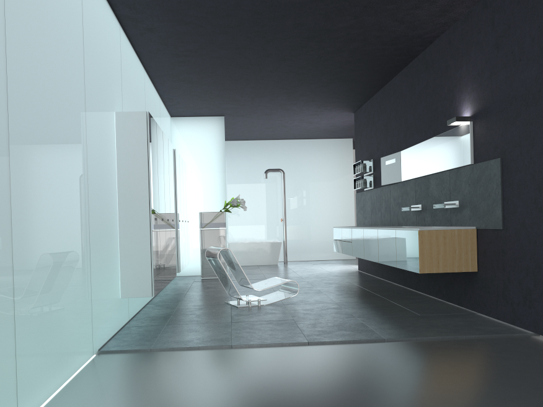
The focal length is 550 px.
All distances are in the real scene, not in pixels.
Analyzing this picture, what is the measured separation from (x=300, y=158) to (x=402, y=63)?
8.00 m

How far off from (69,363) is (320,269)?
10.0 m

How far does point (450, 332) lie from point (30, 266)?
4196 millimetres

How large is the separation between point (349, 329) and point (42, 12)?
4.25 meters

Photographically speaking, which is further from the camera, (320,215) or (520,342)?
(320,215)

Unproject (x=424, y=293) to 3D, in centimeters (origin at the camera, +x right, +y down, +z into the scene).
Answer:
(244, 144, 872)

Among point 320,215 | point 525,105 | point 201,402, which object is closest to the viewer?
point 201,402

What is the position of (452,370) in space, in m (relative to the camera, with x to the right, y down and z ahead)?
(1.45, 1.33, 4.37)

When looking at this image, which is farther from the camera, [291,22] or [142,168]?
[291,22]

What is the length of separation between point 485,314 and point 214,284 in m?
5.73

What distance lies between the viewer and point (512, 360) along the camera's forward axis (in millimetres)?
4613

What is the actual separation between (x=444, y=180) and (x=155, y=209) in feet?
13.2

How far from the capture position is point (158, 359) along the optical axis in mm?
4946

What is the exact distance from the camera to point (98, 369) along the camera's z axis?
4643 mm

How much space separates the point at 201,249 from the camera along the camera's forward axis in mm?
12176

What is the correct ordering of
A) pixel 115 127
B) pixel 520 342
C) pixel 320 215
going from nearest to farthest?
pixel 520 342 < pixel 115 127 < pixel 320 215

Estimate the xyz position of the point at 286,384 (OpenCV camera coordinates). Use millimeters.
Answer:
(110, 1363, 4082)

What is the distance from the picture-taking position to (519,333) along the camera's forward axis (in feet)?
18.4

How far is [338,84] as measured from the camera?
10525 mm

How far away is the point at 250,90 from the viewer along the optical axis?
10732mm

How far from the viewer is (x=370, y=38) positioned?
7.97 m

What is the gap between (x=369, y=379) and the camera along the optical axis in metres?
4.16

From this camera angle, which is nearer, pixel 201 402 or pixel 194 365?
pixel 201 402
